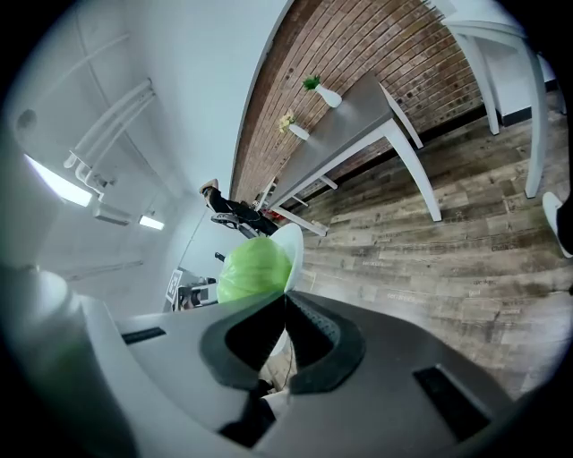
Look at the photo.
Depth reading at the spot at <211, 275> (cm)? Round it.

Approx. 418 centimetres.

In this picture, how far from the camera is the spot at <288, 206> (cm)? Round it.

Approx. 298 centimetres.

For this photo, is the spot at <171, 245> or the spot at <335, 189> closer to the camera?

The spot at <335, 189>.

